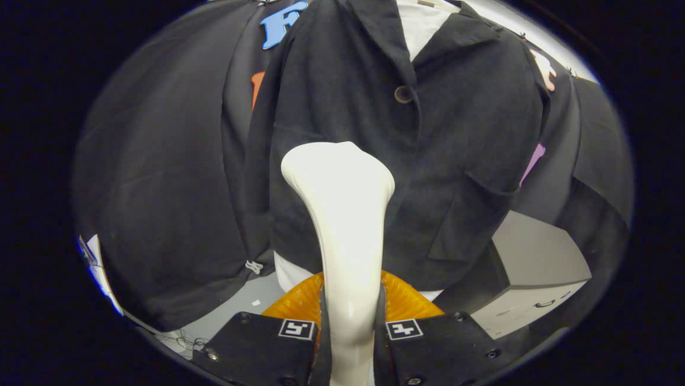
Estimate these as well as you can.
Work out how far the spot at pixel x=226, y=237 is from the camera's viewpoint. Round it.
94cm
Which one's nearer, the spot at pixel x=227, y=225 or the spot at pixel x=402, y=130?
The spot at pixel x=402, y=130
Please compare the spot at pixel x=430, y=177 and the spot at pixel x=389, y=319 and say which is nearer to the camera.
The spot at pixel x=389, y=319
Work out how far the spot at pixel x=339, y=81 is from the camera's viewpoint. Round it.
18cm
